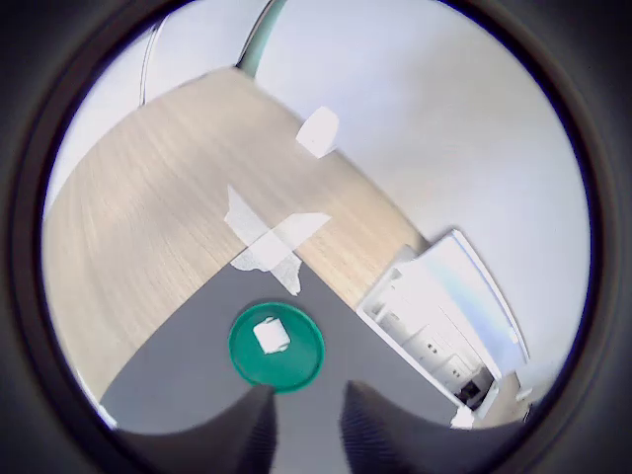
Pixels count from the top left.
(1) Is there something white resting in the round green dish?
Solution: Yes, a small white object
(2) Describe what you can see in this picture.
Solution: A round fisheye view looks down on a light wooden table partly covered by a dark grey mat, with strips of tape at the mat's edge. A round green dish holding a small white object sits on the mat, and an open white box with sockets inside is to the right. Dark gripper fingers show at the bottom.
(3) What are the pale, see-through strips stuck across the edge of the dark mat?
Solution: Pieces of tape
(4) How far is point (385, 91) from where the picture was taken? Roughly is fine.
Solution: approximately 22 cm
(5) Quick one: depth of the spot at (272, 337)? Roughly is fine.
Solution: approximately 23 cm
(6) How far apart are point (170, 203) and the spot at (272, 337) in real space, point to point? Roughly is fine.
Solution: approximately 17 cm
